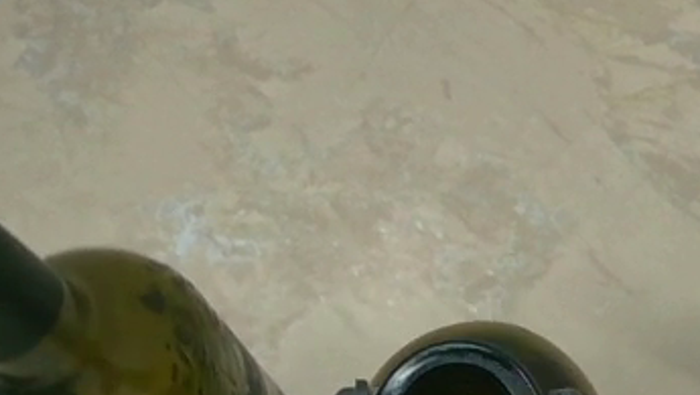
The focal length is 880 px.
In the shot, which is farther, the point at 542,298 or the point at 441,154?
the point at 441,154

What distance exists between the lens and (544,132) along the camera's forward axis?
1.627 feet

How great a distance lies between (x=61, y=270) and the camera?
25.4cm

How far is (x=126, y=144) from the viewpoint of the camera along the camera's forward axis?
20.96 inches

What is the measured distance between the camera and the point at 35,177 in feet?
1.743

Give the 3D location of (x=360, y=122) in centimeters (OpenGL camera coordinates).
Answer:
(0.7, 4.4, -51.7)

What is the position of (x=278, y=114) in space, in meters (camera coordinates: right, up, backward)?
(-0.040, 0.049, -0.528)

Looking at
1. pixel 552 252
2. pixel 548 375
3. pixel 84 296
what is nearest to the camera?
pixel 548 375

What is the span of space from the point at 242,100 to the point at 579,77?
0.656 feet

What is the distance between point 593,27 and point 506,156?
106mm

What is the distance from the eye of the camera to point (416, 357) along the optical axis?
0.482 feet

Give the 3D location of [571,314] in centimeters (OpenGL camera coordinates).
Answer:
(11.5, -6.1, -44.5)

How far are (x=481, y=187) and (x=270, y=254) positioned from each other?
12.1 centimetres

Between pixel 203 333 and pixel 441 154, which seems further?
pixel 441 154

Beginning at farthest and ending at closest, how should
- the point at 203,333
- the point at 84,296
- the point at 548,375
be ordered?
the point at 203,333
the point at 84,296
the point at 548,375

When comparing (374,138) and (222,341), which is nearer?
(222,341)

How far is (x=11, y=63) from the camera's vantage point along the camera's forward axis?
0.573 m

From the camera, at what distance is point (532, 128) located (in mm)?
498

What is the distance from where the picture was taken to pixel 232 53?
1.813 ft

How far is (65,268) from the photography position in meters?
0.257

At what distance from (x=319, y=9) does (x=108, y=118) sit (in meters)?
0.143

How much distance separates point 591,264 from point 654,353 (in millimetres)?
57

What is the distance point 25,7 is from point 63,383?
415 mm
